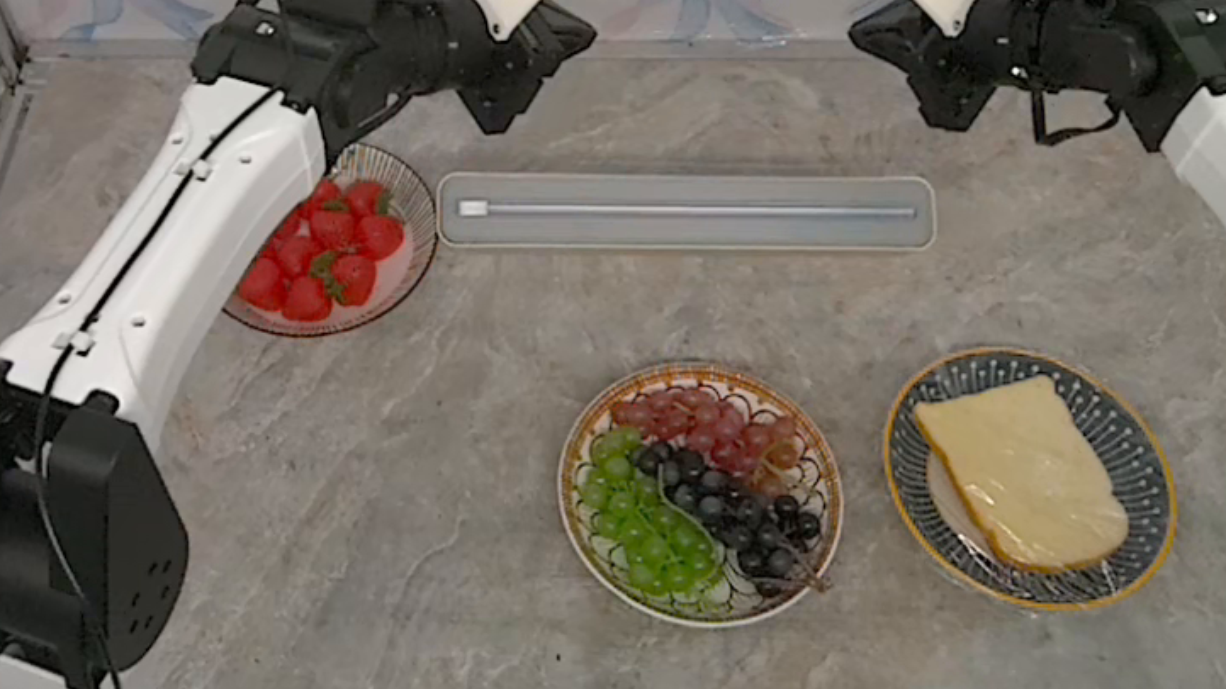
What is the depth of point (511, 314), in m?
1.049
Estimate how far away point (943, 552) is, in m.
0.902
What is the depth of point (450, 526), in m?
0.928
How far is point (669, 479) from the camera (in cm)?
90.9
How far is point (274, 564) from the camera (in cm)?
91.4
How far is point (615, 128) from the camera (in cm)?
118.0
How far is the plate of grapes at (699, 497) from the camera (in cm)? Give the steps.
Edges: (699, 364), (699, 630)
Physical span: about 19.7 cm
Span in pixels = 630 - 364 = 266 px
Focal length: about 1270 px
Depth = focal length * physical span / span in pixels = 1270 * 19.7 / 266 = 94.1 cm
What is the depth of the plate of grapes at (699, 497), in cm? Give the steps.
Edges: (554, 497), (844, 497)
Physical span: about 21.0 cm
Span in pixels = 844 - 554 = 290 px
Depth = focal length * physical span / span in pixels = 1270 * 21.0 / 290 = 92.0 cm
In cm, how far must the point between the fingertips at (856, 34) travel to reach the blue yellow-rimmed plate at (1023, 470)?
34.7
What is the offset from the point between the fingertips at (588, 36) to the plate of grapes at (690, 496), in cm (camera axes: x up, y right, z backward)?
-31.7, 7.5, -7.1
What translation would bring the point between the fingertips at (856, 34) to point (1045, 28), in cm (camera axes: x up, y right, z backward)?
-1.3, 6.6, 14.5
